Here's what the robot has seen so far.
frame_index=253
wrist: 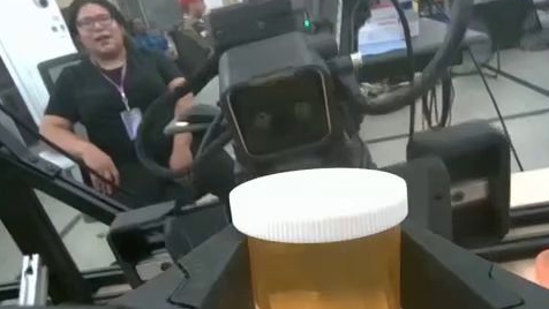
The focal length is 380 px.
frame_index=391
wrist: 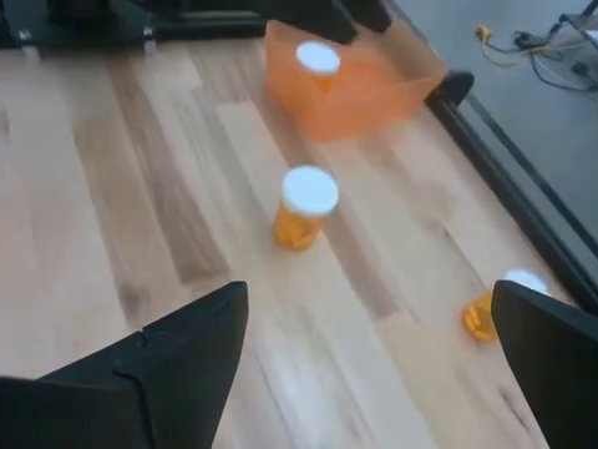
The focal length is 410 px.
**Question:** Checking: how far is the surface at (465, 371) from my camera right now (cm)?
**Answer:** 33.2cm

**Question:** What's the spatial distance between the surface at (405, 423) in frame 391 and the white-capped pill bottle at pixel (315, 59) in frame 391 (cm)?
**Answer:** 34.0cm

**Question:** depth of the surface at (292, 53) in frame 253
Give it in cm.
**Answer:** 17.3cm

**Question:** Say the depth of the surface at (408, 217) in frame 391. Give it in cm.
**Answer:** 41.1cm

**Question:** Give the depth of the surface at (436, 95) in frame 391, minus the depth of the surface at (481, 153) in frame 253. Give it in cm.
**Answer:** 34.3cm

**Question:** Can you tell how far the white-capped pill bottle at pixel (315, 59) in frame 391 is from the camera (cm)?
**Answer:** 40.2cm

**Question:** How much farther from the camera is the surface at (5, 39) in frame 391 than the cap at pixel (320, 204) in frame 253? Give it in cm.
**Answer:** 32.4cm

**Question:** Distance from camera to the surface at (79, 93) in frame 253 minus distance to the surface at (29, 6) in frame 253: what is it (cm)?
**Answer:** -205.5cm

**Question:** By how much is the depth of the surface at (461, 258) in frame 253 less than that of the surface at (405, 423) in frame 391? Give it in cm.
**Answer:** 22.6cm

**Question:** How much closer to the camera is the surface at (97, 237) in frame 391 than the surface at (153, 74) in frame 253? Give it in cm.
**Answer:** 106.5cm

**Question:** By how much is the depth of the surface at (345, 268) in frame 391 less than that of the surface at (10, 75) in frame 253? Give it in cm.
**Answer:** 311.2cm

